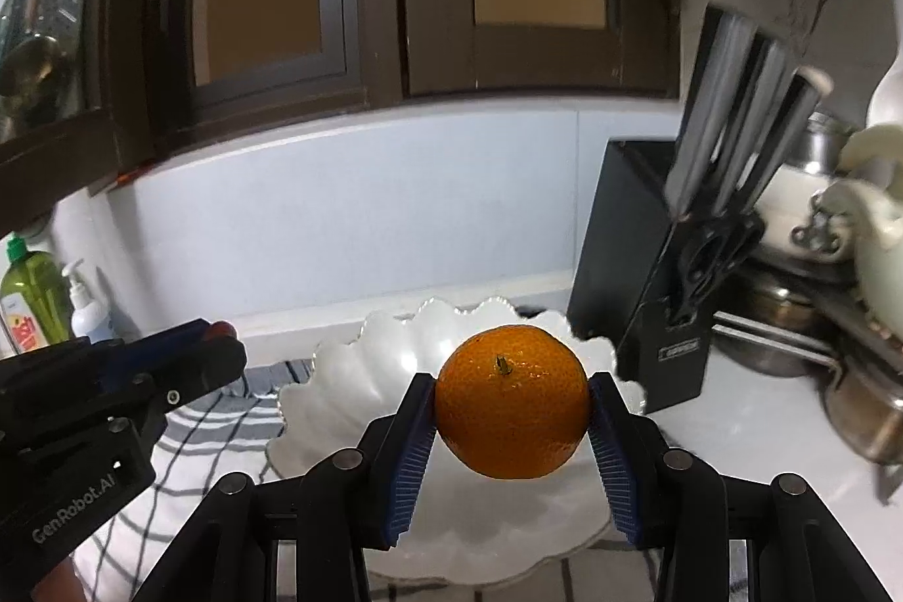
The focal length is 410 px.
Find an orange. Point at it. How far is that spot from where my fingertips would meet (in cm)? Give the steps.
Where the fingertips would meet: pixel (515, 384), depth ≈ 12.9 cm
Orange: pixel (511, 399), depth ≈ 9.9 cm
Forward = object depth - fingertip depth = 9.9 - 12.9 = -3.0 cm
Right of the fingertips ≈ -0.1 cm
Down from the fingertips ≈ -0.4 cm
Straight-line distance = √(forward² + right² + down²) = √((-3.0)² + (-0.1)² + (-0.4)²) = 3.0 cm
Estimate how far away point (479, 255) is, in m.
0.45
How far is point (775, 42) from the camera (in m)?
0.16
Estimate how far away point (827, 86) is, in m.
0.29
